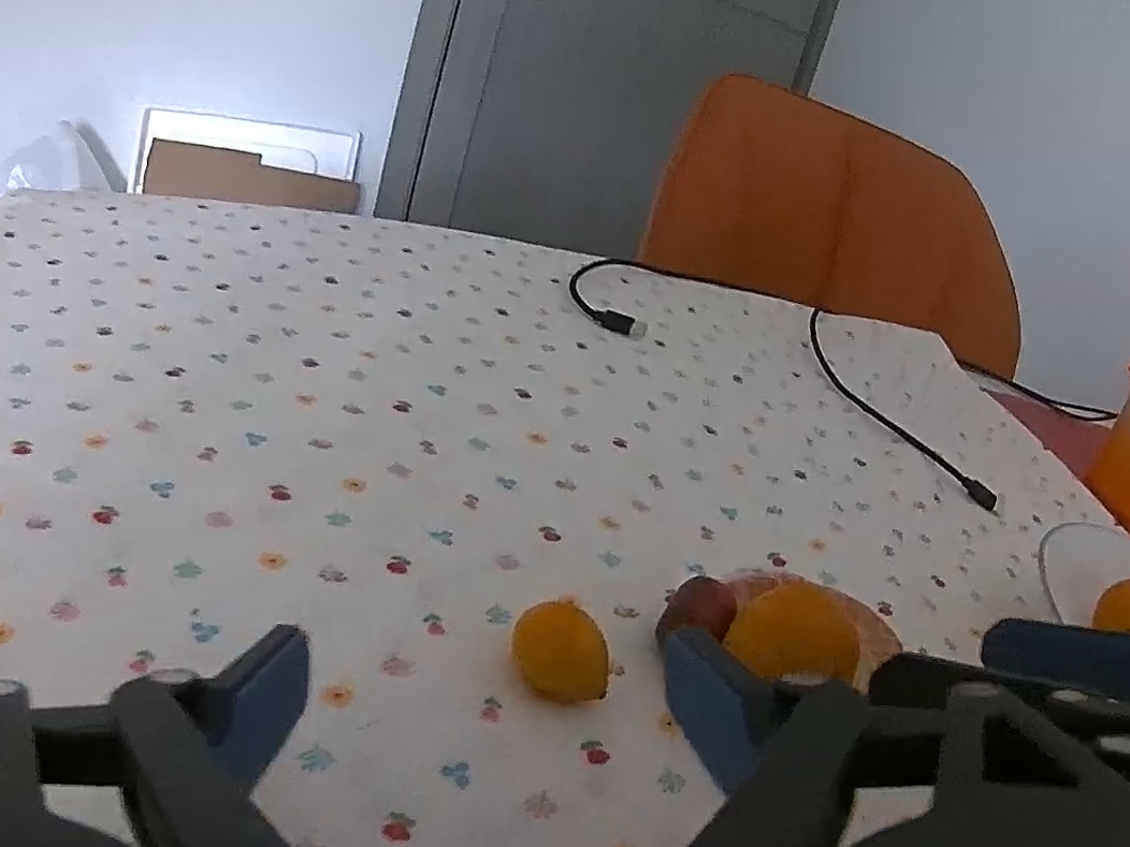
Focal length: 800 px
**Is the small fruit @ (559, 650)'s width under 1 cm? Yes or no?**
no

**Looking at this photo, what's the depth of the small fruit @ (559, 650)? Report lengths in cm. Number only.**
20.5

